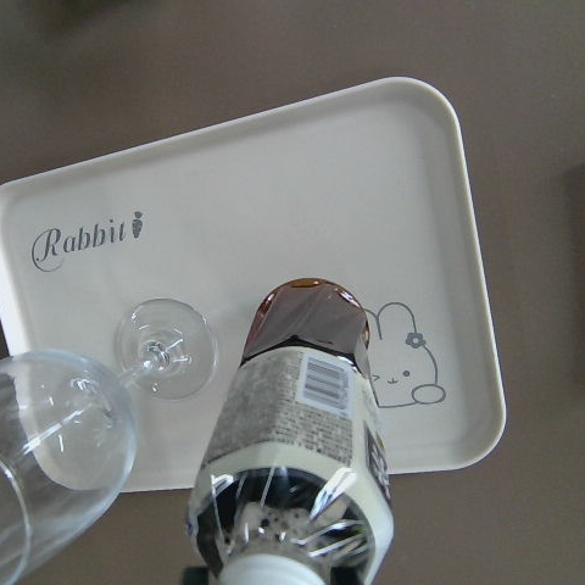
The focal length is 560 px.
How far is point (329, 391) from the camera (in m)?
0.17
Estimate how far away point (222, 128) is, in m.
0.33
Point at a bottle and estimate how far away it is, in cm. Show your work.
Pixel: (300, 413)
Edges: (212, 431), (382, 431)
Size in the image = 382 - 212 = 170 px
Actual size: about 5.0 cm
Distance = focal length * actual size / size in the image = 560 * 5.0 / 170 = 16.5 cm
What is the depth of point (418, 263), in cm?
31.6
